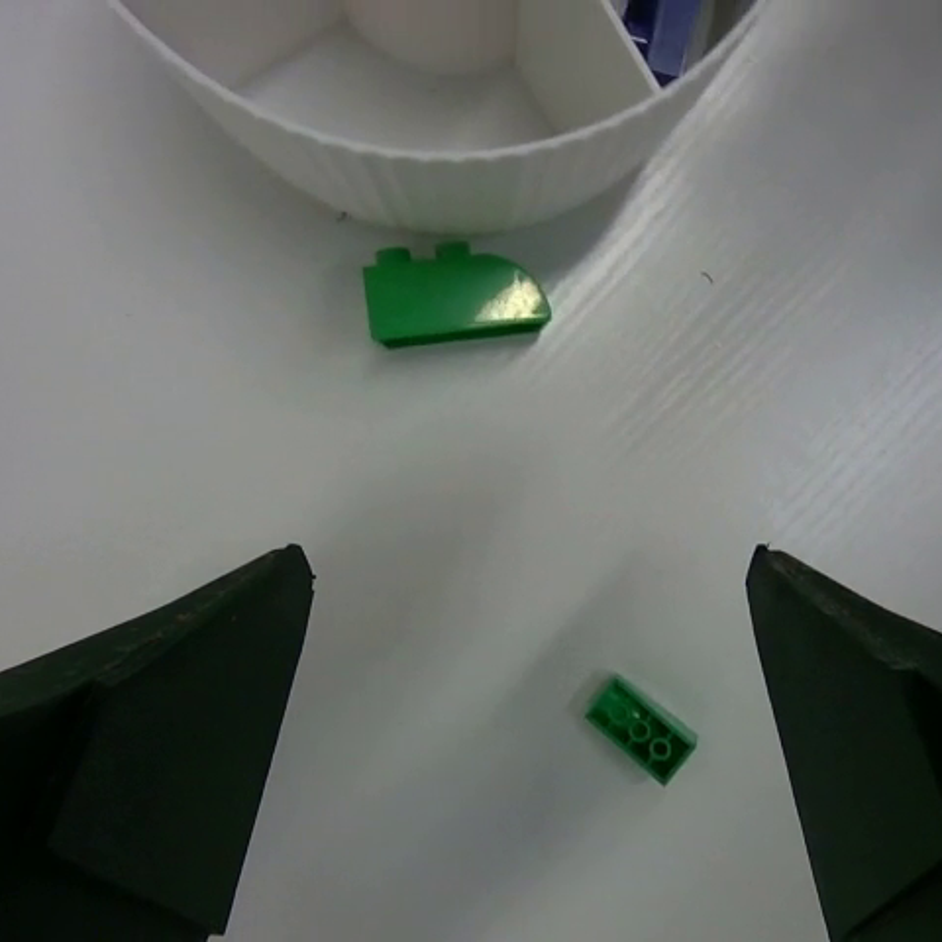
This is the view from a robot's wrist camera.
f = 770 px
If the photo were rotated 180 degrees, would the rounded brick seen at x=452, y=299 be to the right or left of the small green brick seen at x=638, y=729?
right
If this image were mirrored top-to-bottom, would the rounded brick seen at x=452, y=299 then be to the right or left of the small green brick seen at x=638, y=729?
left
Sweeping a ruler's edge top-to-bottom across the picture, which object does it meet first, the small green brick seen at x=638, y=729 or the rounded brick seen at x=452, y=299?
the rounded brick
